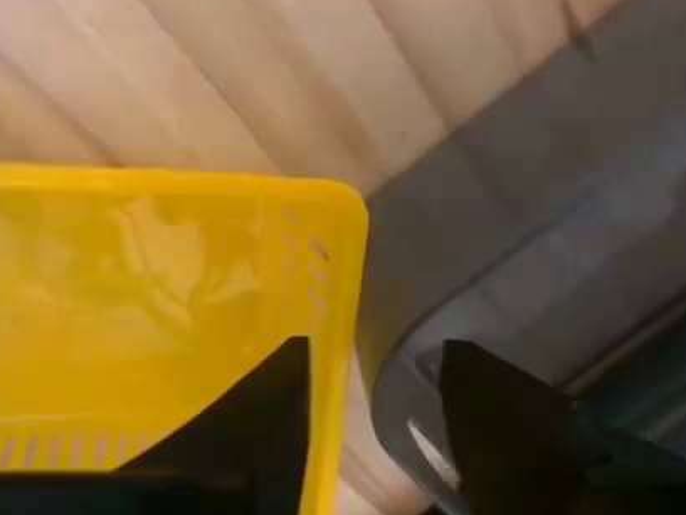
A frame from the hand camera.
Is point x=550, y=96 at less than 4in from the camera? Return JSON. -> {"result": false}
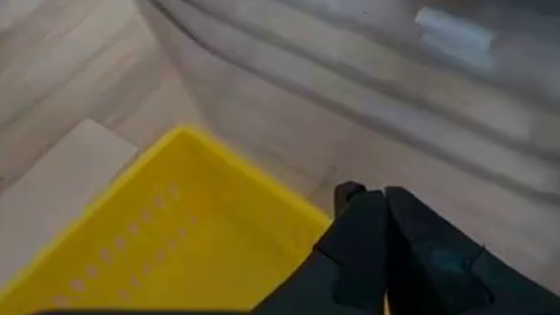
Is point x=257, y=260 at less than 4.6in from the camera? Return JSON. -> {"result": false}
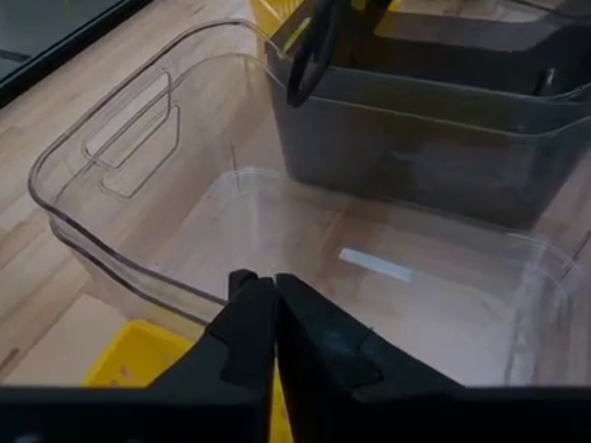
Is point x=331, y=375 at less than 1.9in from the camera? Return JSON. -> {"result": false}
